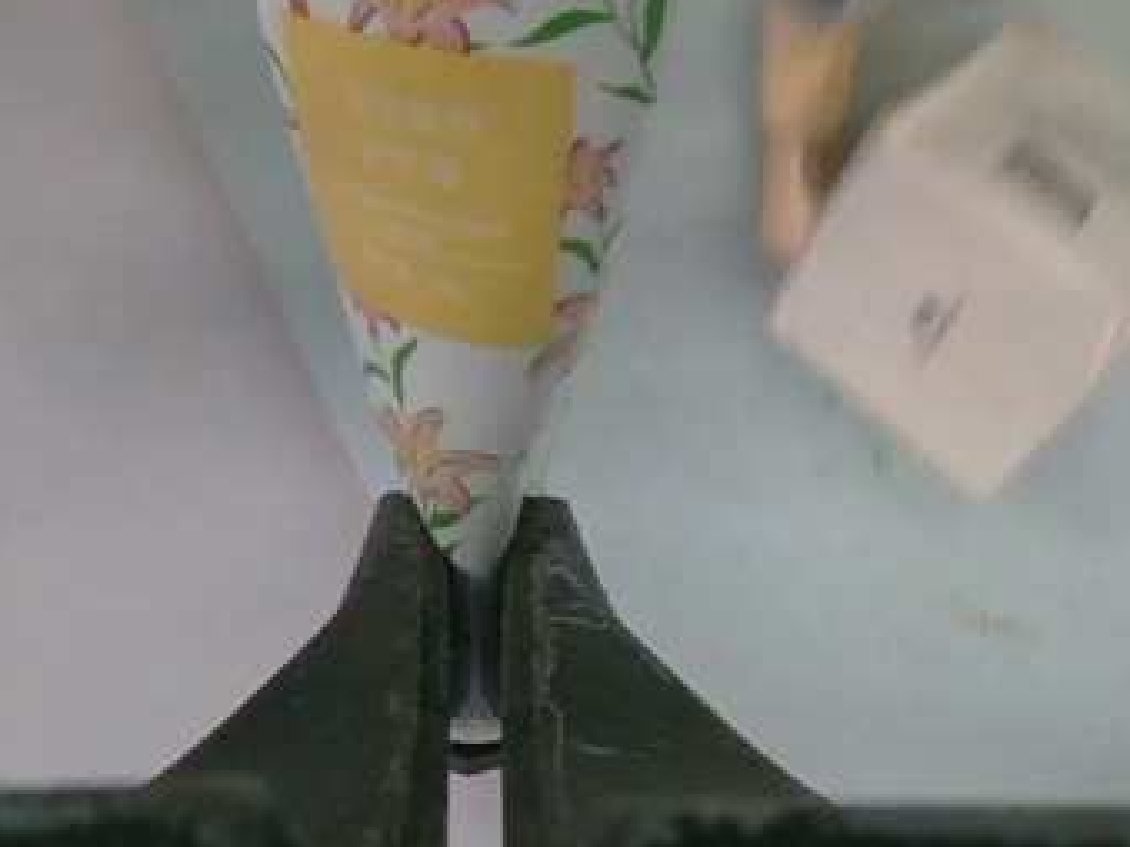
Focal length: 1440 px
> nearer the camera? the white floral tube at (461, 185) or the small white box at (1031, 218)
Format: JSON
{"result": "white floral tube"}
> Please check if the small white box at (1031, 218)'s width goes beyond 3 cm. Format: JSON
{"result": true}
